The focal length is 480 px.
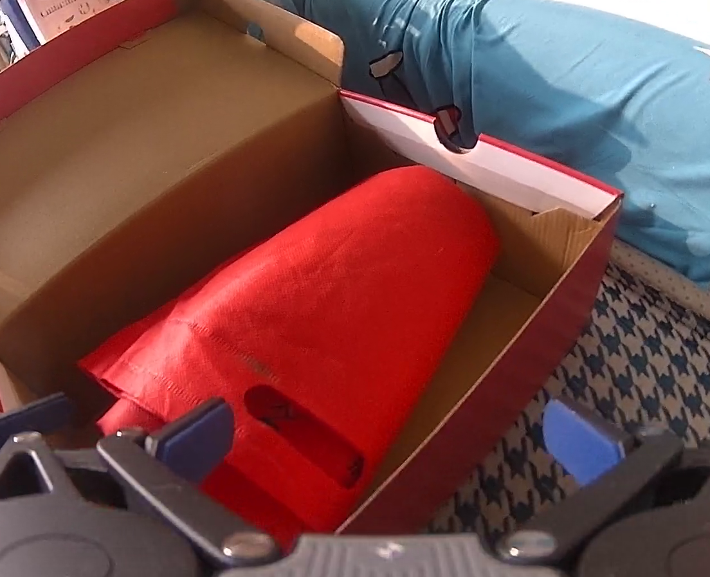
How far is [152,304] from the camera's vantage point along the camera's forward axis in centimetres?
32.4

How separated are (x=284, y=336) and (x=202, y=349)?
4.0 centimetres

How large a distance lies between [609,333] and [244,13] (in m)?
0.41

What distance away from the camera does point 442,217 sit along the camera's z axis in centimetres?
29.5

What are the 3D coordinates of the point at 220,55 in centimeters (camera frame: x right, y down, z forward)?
(-12.1, -20.5, 37.7)

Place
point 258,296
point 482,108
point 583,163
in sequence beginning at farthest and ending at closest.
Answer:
point 482,108
point 583,163
point 258,296

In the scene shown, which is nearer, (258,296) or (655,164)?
(258,296)

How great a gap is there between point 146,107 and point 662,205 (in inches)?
16.67

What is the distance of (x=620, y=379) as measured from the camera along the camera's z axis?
0.29 meters

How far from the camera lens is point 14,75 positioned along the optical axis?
1.059 ft

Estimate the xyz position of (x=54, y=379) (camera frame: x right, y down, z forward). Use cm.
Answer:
(-21.1, 6.2, 28.3)

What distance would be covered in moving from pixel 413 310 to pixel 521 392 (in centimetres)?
8.0

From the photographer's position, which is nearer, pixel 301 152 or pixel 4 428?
pixel 4 428

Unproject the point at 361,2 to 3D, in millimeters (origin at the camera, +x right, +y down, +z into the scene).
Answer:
(2, -331, 485)

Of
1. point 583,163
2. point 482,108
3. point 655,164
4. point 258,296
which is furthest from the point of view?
point 482,108

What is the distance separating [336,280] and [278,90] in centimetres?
18.8

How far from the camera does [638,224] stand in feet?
1.14

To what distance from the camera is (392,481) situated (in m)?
0.17

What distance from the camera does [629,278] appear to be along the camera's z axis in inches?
13.59

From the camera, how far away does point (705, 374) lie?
27.6 cm

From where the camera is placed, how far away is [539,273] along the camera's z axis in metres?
0.32

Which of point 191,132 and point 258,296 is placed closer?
point 258,296

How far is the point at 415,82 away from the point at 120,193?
0.32 meters
